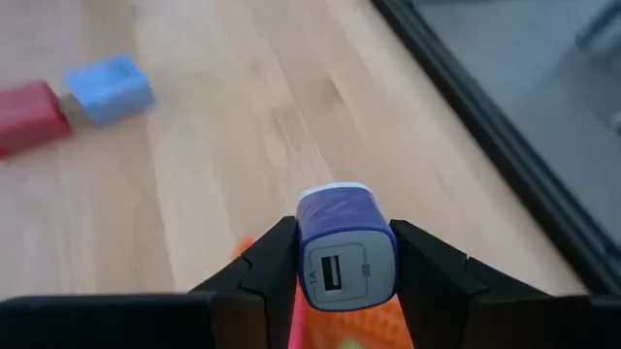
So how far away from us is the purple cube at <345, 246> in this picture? The purple cube at <345, 246> sits about 0.085 metres away.
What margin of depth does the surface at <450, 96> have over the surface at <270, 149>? The surface at <450, 96> is farther by 0.059 metres.
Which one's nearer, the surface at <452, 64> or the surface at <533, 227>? The surface at <533, 227> is in front.
